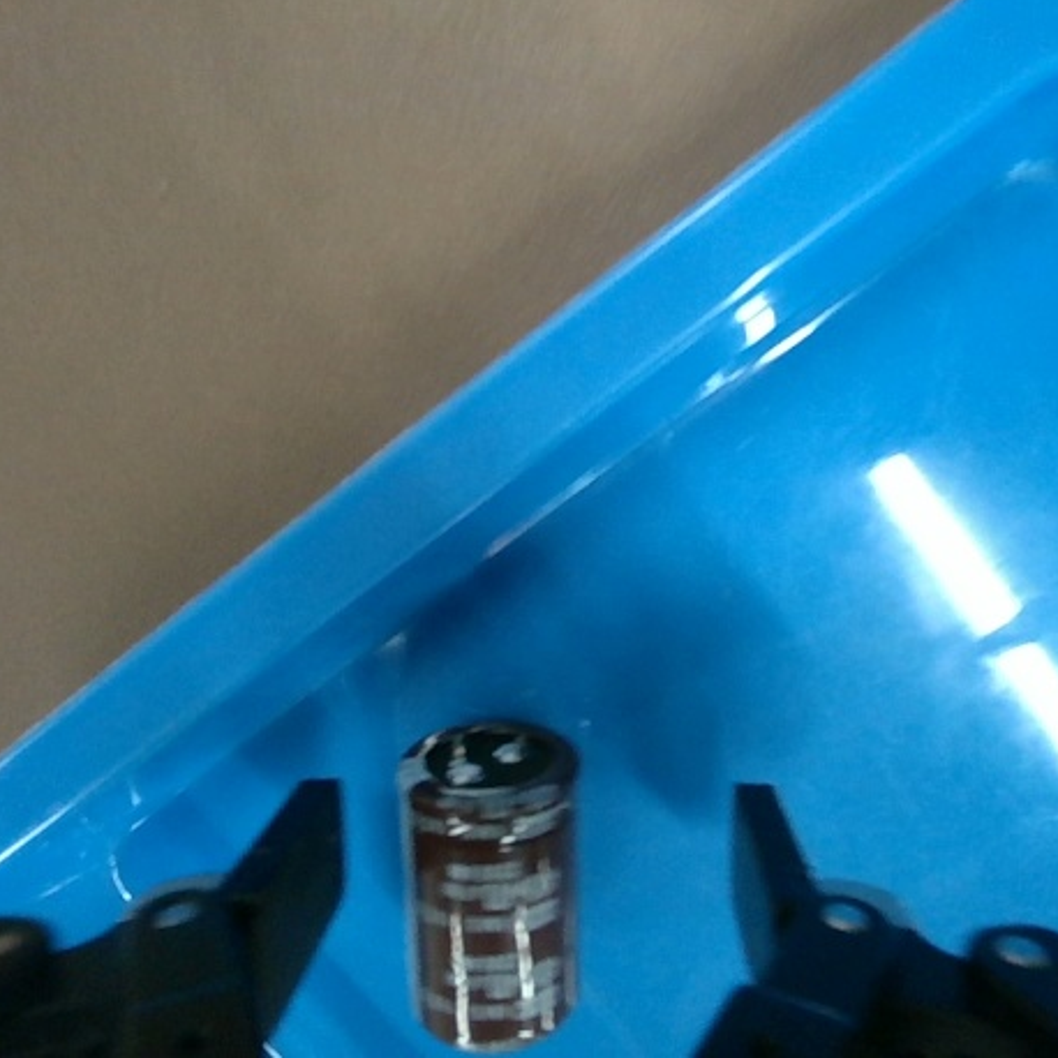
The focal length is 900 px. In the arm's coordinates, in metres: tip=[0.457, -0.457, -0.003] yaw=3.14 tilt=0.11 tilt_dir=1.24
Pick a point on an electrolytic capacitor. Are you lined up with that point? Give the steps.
Electrolytic capacitor: pixel (493, 883)
Spot straight below the gripper: (535, 852)
Gap right in the picture ≈ -0.003 m
Gap up in the picture ≈ 0.016 m (as if seen from straight overhead; perspective puts the point's pixel below the landing spot)
Picture right, in the arm's axes = (cos(yaw), sin(yaw)) = (cos(3.14), sin(3.14)) = (-1.000, 0.002)
Picture up, in the arm's axes = (-sin(yaw), cos(yaw)) = (-0.002, -1.000)
Move = gap right × picture right + gap up × picture up = -0.003 × (-1.000, 0.002) + 0.016 × (-0.002, -1.000) = (0.003, -0.016) m
Goal = tip + move = (0.457, -0.457) + (0.003, -0.016) = (0.460, -0.473) m
Distance to move = √(0.003² + (-0.016)²) = 0.016 m
Lined up (within 0.02 m)? 0.016 < 0.02, so yes
